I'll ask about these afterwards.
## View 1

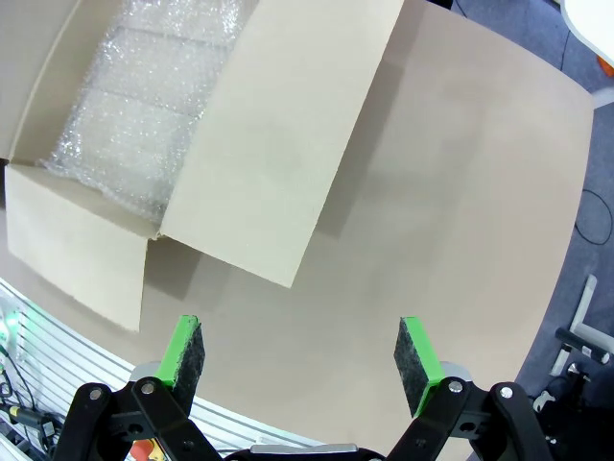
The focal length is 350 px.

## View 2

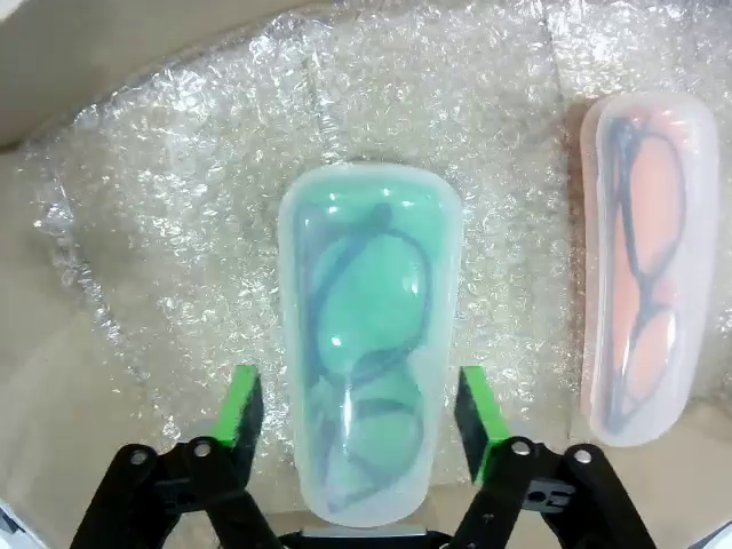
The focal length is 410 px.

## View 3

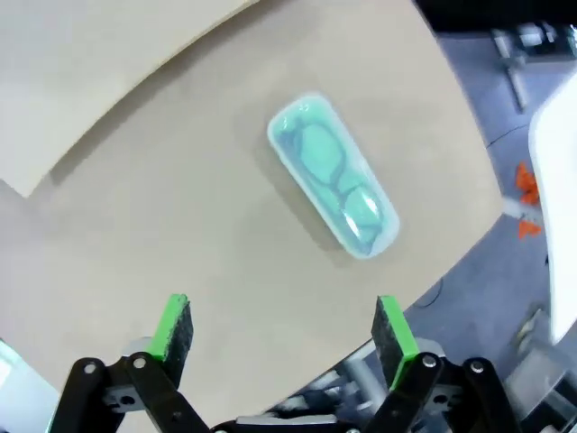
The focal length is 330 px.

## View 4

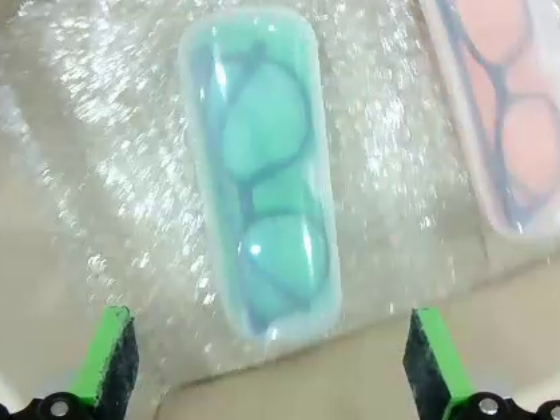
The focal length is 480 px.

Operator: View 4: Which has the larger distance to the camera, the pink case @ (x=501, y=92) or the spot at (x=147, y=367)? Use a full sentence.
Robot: Of the pink case @ (x=501, y=92) and the spot at (x=147, y=367), the more remote from the camera is the spot at (x=147, y=367).
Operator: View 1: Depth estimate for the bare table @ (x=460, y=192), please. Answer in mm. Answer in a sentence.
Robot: The camera's distance to the bare table @ (x=460, y=192) comes out to 382 mm.
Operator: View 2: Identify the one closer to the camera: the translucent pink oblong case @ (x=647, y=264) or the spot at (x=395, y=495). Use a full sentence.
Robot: Depth-wise, of the translucent pink oblong case @ (x=647, y=264) and the spot at (x=395, y=495), the nearer is the translucent pink oblong case @ (x=647, y=264).
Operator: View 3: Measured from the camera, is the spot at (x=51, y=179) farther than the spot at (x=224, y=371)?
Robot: no
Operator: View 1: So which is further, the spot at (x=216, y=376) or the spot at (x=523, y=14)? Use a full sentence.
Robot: Given the spot at (x=216, y=376) and the spot at (x=523, y=14), the farther one from the lens is the spot at (x=523, y=14).
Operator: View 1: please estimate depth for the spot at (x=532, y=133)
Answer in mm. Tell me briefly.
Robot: The depth of the spot at (x=532, y=133) is 371 mm.
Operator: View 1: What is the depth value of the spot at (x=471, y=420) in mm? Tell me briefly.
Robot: The depth of the spot at (x=471, y=420) is 88 mm.
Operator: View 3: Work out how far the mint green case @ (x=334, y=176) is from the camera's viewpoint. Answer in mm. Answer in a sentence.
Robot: The camera's distance to the mint green case @ (x=334, y=176) comes out to 291 mm.
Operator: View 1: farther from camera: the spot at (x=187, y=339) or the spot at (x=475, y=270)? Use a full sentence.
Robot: Between the spot at (x=475, y=270) and the spot at (x=187, y=339), the one that lies farther from the camera is the spot at (x=475, y=270).
